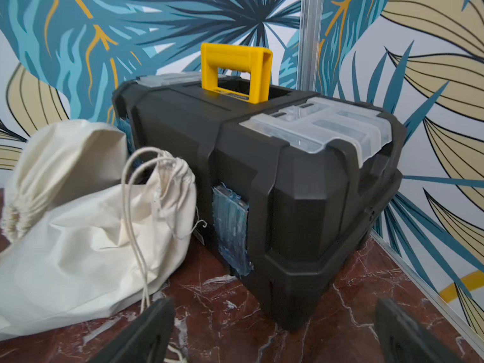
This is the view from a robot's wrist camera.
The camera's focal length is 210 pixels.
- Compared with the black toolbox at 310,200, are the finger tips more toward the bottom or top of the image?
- Bottom
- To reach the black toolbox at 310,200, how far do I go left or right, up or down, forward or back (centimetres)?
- 2.3 centimetres right, 2.1 centimetres up, 5.4 centimetres forward
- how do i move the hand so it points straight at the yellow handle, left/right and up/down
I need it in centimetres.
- 4.9 centimetres left, 10.3 centimetres up
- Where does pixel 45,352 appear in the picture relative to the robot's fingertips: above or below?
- Below
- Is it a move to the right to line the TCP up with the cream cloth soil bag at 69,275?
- No
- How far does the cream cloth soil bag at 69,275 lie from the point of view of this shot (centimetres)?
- 19.4 centimetres
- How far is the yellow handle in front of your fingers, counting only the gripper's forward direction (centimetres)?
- 23.3 centimetres
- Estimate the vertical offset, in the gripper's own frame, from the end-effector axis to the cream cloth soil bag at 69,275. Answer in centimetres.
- 6.6 centimetres down
